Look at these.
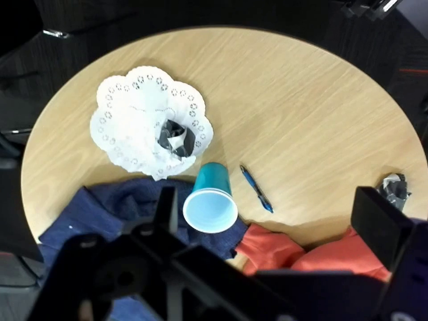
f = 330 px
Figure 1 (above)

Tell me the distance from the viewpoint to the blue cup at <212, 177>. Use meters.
0.609

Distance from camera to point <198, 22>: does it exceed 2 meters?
No

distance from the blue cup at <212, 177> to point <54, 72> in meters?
1.010

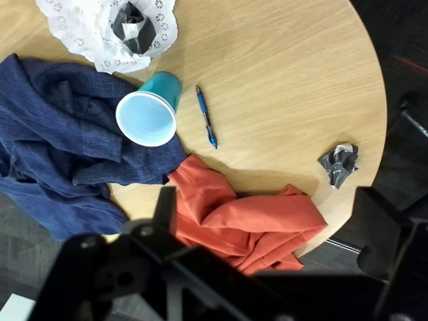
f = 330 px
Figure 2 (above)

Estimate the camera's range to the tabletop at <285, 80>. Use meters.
0.567

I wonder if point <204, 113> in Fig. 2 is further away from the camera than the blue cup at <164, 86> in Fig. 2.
Yes

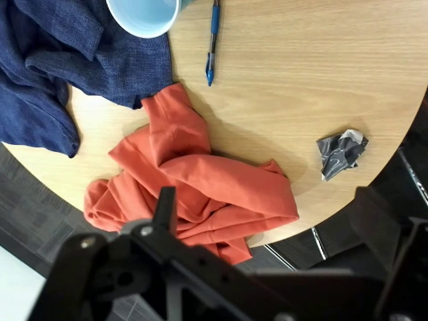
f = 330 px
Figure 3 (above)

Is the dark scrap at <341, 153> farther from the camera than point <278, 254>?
No

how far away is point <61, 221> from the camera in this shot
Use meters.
2.446

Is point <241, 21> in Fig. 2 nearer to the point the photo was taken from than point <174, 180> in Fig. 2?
Yes

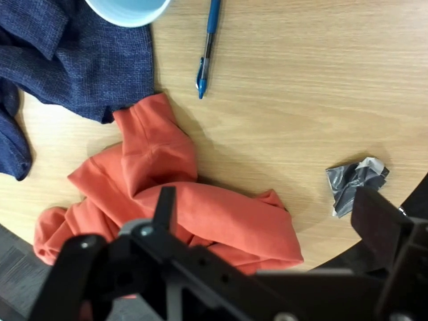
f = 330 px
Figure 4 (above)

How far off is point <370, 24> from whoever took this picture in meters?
0.367

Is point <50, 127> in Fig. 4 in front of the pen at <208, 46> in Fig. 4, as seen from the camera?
No

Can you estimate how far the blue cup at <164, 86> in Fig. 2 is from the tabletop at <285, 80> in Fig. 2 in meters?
0.205

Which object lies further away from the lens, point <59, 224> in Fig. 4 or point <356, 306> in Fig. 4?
point <59, 224> in Fig. 4

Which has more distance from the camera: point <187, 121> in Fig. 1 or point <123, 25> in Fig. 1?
point <123, 25> in Fig. 1

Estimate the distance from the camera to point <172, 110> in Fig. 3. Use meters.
0.571

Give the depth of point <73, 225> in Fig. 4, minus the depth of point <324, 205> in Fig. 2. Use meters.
-0.182

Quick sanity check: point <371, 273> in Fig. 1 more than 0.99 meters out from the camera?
No

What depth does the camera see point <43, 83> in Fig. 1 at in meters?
1.317

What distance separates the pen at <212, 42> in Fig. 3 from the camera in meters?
0.506

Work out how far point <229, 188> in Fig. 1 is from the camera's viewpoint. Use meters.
0.608

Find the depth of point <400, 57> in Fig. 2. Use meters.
1.207

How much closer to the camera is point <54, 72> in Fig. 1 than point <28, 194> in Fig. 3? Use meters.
1.068

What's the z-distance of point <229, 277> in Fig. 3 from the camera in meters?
0.086

